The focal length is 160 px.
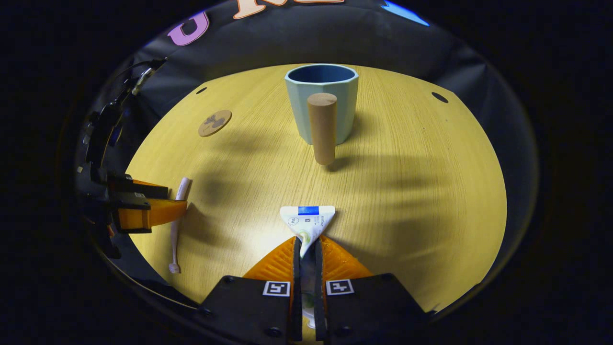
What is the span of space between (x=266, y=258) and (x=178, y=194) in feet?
0.637

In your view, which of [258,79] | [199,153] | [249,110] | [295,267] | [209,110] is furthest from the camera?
[258,79]

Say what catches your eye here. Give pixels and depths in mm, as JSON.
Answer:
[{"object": "thin white toothpaste tube", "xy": [307, 221], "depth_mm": 137}]

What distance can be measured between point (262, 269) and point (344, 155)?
0.541ft

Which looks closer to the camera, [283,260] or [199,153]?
[283,260]

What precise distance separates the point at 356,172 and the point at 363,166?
1.3 cm

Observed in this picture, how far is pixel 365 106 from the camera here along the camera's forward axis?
0.236 meters

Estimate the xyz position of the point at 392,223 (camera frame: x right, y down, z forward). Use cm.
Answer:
(9.1, 5.7, 13.9)

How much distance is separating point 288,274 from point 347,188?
0.119m

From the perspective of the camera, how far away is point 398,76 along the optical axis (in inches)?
12.45

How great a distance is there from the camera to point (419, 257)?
0.112 meters

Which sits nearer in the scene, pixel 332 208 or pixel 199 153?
pixel 332 208

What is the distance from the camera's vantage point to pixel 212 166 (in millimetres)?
208

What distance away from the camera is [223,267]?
0.132 metres

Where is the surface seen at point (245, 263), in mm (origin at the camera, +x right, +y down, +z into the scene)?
(-69, 109, 134)

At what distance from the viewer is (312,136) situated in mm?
130

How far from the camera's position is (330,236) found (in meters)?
0.142

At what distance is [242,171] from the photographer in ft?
0.641
